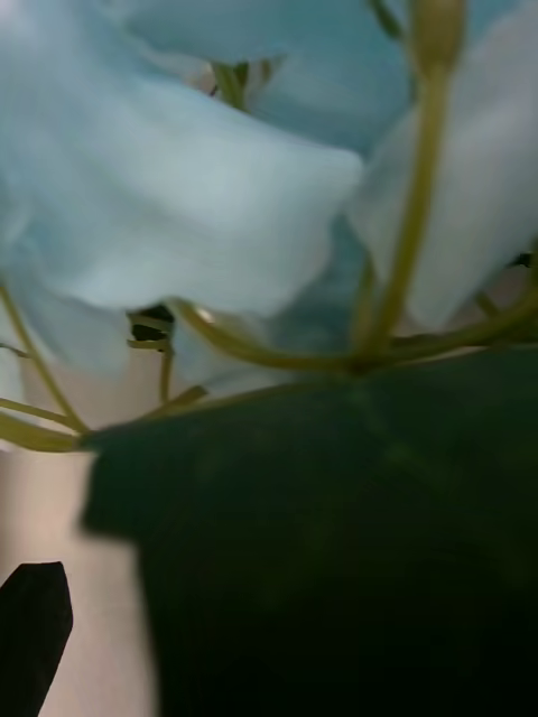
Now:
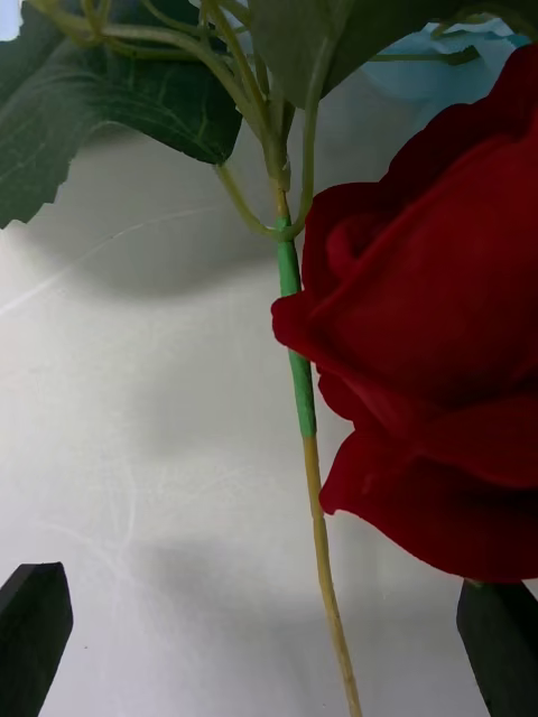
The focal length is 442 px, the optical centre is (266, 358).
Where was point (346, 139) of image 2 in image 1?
out of view
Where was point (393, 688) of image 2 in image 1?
out of view
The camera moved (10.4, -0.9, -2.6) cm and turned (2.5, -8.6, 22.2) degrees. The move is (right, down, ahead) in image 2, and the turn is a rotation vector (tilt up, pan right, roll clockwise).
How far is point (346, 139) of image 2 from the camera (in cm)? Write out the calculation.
Match in image 1: out of view, so can't triangulate
Estimated depth ~ 12.0 cm
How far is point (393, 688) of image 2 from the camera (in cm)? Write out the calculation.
Match in image 1: out of view, so can't triangulate
Estimated depth ~ 13.7 cm
